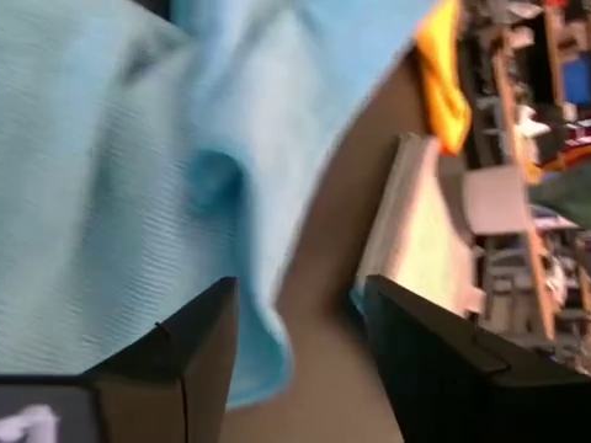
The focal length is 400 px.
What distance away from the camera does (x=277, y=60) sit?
0.659ft

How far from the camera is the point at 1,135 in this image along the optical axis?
0.11 meters

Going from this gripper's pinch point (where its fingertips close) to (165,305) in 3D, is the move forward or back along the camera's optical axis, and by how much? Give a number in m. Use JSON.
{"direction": "forward", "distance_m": 0.037}

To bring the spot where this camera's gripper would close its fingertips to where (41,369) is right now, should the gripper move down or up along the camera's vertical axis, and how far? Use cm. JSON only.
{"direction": "down", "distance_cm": 2.4}

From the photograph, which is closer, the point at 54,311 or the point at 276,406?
the point at 54,311

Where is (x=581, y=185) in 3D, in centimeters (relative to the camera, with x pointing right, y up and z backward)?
(36.4, 4.6, -53.8)

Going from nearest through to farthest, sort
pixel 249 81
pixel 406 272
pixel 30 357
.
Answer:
1. pixel 30 357
2. pixel 249 81
3. pixel 406 272

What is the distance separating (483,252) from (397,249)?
0.39 metres

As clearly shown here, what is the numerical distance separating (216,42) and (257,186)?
6.8cm

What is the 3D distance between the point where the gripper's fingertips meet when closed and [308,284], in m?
0.12

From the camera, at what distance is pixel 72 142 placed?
12.4 cm

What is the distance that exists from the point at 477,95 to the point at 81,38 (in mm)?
612

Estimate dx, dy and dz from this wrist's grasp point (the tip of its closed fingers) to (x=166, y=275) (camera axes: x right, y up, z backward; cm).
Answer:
(-5.1, -0.1, -3.9)

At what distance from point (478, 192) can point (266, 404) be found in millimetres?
492

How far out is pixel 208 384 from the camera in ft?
0.23

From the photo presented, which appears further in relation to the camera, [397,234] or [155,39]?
[397,234]

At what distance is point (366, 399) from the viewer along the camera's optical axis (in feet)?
0.92

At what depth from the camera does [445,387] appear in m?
0.07

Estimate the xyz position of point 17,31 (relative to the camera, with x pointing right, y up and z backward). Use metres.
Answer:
(-0.084, 0.058, -0.113)

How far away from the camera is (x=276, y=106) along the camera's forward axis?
196 mm

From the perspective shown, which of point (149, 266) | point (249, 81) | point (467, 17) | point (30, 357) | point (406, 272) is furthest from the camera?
point (467, 17)

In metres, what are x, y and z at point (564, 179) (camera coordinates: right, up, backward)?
(0.352, 0.056, -0.553)

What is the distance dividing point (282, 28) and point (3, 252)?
0.17 metres

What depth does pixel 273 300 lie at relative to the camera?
8.07 inches

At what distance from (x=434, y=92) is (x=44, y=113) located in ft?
1.41

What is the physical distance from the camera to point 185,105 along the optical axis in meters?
0.16
